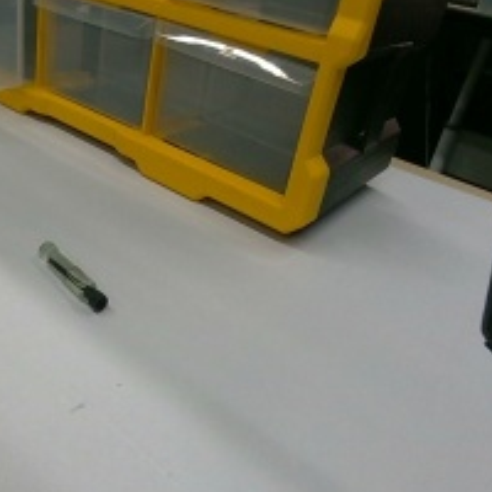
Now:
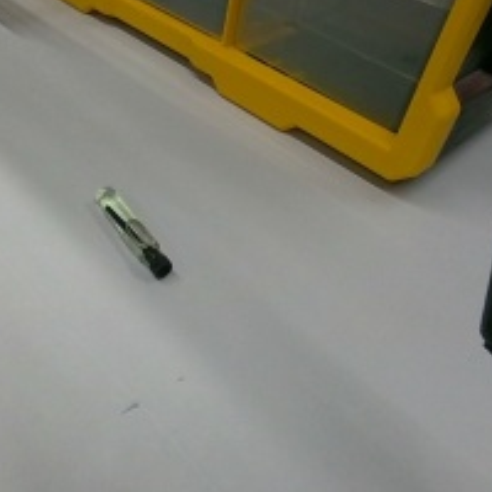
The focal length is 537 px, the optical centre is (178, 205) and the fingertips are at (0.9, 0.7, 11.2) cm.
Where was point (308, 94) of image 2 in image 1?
[215, 169]
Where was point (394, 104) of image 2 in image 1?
[282, 173]
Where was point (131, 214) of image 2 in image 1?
[72, 262]
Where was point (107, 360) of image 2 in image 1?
[55, 373]
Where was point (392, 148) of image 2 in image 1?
[282, 206]
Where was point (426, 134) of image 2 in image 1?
[306, 191]
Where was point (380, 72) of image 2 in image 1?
[271, 152]
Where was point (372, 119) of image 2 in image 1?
[266, 185]
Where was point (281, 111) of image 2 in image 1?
[194, 185]
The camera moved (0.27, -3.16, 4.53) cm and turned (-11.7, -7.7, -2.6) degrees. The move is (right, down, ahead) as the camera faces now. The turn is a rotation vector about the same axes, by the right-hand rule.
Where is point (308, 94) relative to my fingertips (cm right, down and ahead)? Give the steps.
Match in image 1: (215, 169)
Lens distortion: small
Corrected for the turn = (215, 169) rotated by (11.7, 7.7, 2.6) degrees = (296, 57)
Shift in y = 57 − 94 = -37 px
Pixels from centre = 57 − 205 = -148 px
Depth = (focal length × move down − pixels from centre × move ahead) / shift = (537 × (-3.16) − (-148) × 4.53) / (-37) = (-1696.92 − (-670.44)) / (-37) = -1026.48 / (-37) = 27.7 cm
Right of the camera = (x − centre x) × depth / focal length = (308 − 178) × 27.7 / 537 = 6.7 cm
Down from the camera = (y − centre y) × depth / focal length = (94 − 205) × 27.7 / 537 = -5.7 cm
From the fingertips = (right, down, depth) − fingertips = (6.7, -5.7, 27.7) − (0.9, 0.7, 11.2) = (5.8, -6.4, 16.5) cm
Between the fingers? no
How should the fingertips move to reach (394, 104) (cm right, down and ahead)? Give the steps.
Match in image 1: (282, 173)
Lens distortion: small
Corrected for the turn = (282, 173) rotated by (11.7, 7.7, 2.6) degrees = (369, 63)
Shift in y = 63 − 104 = -41 px
Pixels from centre = 63 − 205 = -142 px
Depth = (focal length × move down − pixels from centre × move ahead) / shift = (537 × (-3.16) − (-142) × 4.53) / (-41) = (-1696.92 − (-643.26)) / (-41) = -1053.66 / (-41) = 25.7 cm
Right of the camera = (x − centre x) × depth / focal length = (394 − 178) × 25.7 / 537 = 10.3 cm
Down from the camera = (y − centre y) × depth / focal length = (104 − 205) × 25.7 / 537 = -4.8 cm
From the fingertips = (right, down, depth) − fingertips = (10.3, -4.8, 25.7) − (0.9, 0.7, 11.2) = (9.4, -5.5, 14.5) cm
Between the fingers? no
